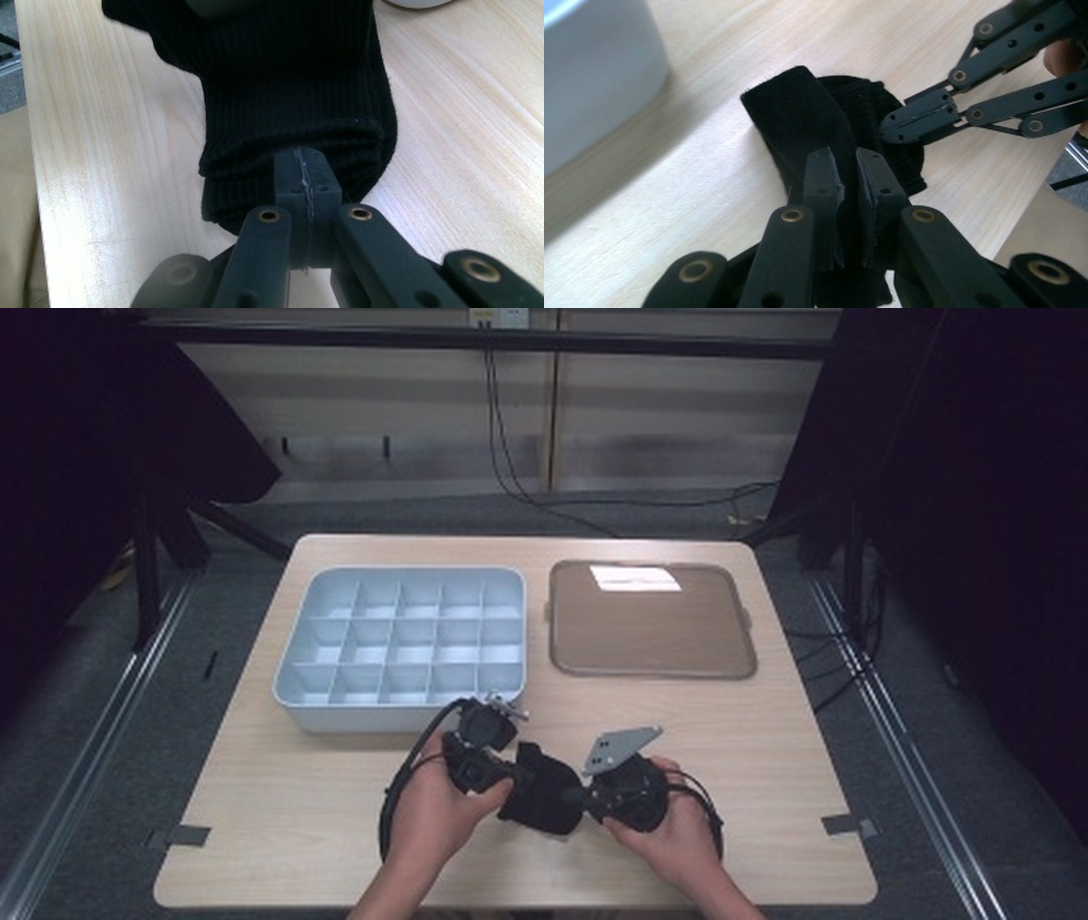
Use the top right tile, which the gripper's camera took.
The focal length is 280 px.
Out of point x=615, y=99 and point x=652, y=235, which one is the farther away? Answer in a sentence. Between point x=615, y=99 and point x=652, y=235, the more distant from the lens is point x=652, y=235.
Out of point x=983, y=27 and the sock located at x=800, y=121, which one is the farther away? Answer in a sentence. Between point x=983, y=27 and the sock located at x=800, y=121, the more distant from the lens is point x=983, y=27.
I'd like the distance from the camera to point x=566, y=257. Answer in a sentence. Point x=566, y=257 is at a depth of 0.130 m.
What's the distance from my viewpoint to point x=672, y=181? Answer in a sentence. Relative to the camera, point x=672, y=181 sits at a depth of 0.147 m.
